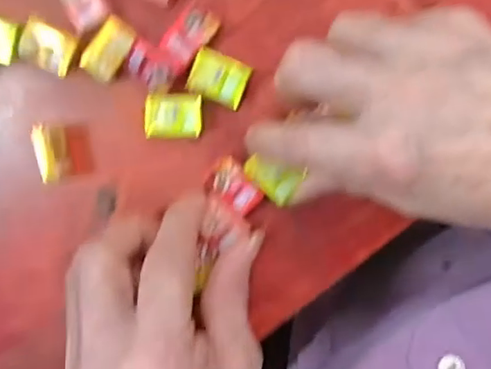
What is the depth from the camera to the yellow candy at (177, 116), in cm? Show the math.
Edges: (143, 116), (203, 116)
Actual span across the view ≈ 2.7 cm
Apparent span = 203 − 143 = 60 px
Focal length ≈ 550 px
Distance from the camera = focal length × actual span ÷ apparent span = 550 × 2.7 ÷ 60 = 24.8 cm
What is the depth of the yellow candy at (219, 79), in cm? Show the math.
Edges: (191, 66), (246, 91)
Actual span across the view ≈ 2.7 cm
Apparent span = √((246 − 191)² + (91 − 66)²) = 60 px
Distance from the camera = focal length × actual span ÷ apparent span = 550 × 2.7 ÷ 60 = 24.8 cm
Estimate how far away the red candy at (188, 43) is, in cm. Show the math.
Edges: (210, 12), (169, 62)
Actual span across the view ≈ 2.9 cm
Apparent span = √((210 − 169)² + (62 − 12)²) = 65 px
Distance from the camera = focal length × actual span ÷ apparent span = 550 × 2.9 ÷ 65 = 24.5 cm
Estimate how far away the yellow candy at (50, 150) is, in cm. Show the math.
Edges: (42, 124), (54, 183)
Actual span across the view ≈ 2.8 cm
Apparent span = √((54 − 42)² + (183 − 124)²) = 60 px
Distance from the camera = focal length × actual span ÷ apparent span = 550 × 2.8 ÷ 60 = 25.7 cm
